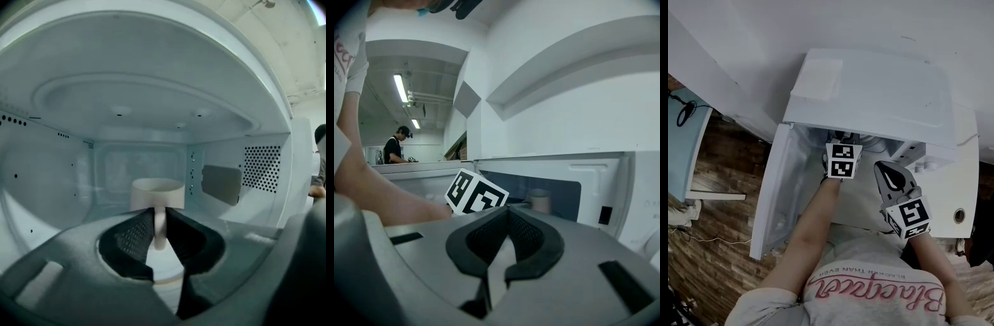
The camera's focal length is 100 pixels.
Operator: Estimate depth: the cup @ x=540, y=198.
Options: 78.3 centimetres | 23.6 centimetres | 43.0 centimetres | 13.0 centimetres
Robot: 23.6 centimetres
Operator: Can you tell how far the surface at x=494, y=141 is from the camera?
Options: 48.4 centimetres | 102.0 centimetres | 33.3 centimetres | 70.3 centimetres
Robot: 70.3 centimetres
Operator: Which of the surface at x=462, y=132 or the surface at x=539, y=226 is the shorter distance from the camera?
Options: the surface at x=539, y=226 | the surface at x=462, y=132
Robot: the surface at x=539, y=226
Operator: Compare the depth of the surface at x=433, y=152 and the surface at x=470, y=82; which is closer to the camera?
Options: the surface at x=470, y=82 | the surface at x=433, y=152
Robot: the surface at x=470, y=82
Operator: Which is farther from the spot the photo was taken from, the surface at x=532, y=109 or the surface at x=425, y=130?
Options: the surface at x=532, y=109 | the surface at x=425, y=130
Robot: the surface at x=425, y=130
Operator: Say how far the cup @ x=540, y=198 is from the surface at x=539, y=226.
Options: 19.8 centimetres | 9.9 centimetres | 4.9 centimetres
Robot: 19.8 centimetres
